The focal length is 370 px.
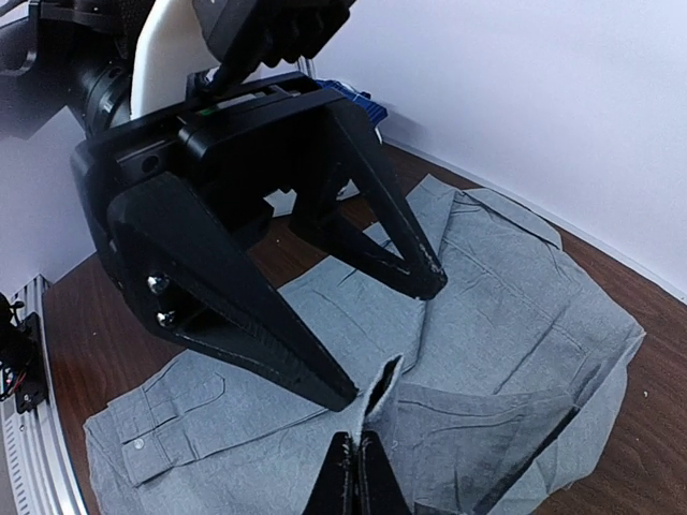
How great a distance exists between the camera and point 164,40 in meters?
0.083

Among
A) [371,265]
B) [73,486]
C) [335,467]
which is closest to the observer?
[335,467]

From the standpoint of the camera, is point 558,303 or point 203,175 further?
point 558,303

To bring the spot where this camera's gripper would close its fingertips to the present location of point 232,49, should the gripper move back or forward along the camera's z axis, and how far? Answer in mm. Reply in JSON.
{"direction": "back", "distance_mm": 17}

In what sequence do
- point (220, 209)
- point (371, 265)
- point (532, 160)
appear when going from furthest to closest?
point (532, 160) → point (371, 265) → point (220, 209)

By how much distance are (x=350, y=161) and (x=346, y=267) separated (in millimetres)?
333

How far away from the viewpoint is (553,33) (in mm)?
340

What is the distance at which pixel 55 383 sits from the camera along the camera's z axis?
1.273 ft

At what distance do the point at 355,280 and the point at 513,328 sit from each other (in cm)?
19.4

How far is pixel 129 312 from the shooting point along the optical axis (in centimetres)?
46.4

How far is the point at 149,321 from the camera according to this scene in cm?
11.0

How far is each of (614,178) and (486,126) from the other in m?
0.211

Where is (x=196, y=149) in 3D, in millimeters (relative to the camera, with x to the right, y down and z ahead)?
(-43, -30, 95)

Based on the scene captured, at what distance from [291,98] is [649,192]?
0.465 meters

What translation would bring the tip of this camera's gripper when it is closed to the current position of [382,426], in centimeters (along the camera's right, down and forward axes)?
(0.8, -0.4, 0.8)

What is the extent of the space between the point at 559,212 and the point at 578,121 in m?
0.150

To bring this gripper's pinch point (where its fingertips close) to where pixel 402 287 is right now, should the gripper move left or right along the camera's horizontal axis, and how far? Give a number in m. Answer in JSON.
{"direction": "right", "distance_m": 0.019}

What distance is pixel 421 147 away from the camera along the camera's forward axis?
65.1 centimetres

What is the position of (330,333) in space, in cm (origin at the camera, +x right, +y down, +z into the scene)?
(-2.0, 8.5, 39.1)

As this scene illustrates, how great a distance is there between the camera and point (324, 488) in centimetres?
6.5

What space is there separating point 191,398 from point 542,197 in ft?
1.806

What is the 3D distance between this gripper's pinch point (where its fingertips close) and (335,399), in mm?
16

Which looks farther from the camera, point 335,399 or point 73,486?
point 73,486

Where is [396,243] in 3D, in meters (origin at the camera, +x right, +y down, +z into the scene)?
(0.017, -0.004, 0.131)

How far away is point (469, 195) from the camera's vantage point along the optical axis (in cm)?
49.9

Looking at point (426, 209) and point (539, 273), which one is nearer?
point (539, 273)

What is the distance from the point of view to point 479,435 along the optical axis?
0.293 metres
